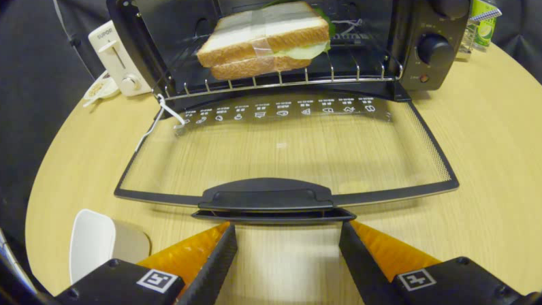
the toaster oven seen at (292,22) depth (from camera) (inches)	5.9
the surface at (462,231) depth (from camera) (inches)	4.8
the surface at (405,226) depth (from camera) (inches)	5.6
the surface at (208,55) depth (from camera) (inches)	6.0
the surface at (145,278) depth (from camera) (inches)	2.5
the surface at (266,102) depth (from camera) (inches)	8.6
